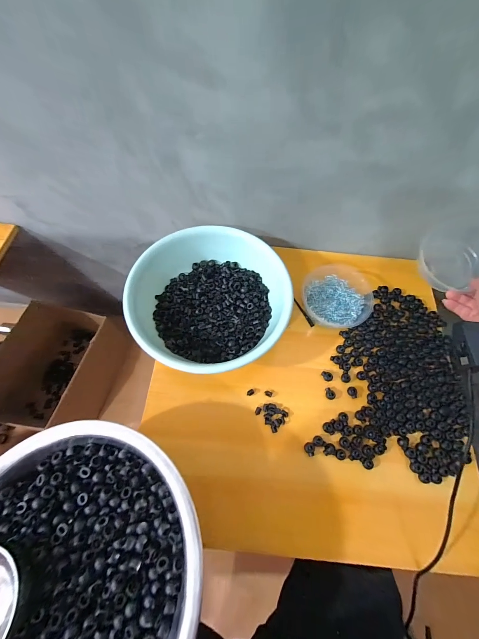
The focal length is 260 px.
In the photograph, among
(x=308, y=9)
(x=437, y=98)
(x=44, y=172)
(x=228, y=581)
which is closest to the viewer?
(x=308, y=9)

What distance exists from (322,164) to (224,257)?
26.2cm

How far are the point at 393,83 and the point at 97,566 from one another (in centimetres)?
76.0

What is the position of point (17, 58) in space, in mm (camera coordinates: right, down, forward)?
(-293, -345, 343)

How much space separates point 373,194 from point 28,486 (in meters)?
0.76

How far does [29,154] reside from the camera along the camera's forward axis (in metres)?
0.48

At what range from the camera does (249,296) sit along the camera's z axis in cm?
55.6

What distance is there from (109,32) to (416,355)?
719mm

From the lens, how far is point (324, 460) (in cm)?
44.9

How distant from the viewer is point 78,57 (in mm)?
348

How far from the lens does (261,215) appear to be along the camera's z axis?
1.973 ft

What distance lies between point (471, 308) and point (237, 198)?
0.49m

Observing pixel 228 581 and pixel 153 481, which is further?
pixel 228 581

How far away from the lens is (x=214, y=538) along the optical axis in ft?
1.38

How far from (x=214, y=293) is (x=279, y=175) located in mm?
272

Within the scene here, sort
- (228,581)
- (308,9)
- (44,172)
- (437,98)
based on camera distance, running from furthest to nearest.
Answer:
1. (228,581)
2. (44,172)
3. (437,98)
4. (308,9)

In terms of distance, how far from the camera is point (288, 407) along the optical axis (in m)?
0.49

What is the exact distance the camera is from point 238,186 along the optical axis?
0.54 metres

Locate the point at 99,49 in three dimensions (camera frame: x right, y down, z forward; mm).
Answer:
(-186, -359, 344)

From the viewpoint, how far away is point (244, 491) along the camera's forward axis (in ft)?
1.45

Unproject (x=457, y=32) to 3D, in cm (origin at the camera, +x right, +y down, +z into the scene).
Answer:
(26.9, -35.3, 32.0)

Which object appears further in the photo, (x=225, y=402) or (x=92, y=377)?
(x=92, y=377)

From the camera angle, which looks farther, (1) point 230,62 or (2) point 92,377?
(2) point 92,377
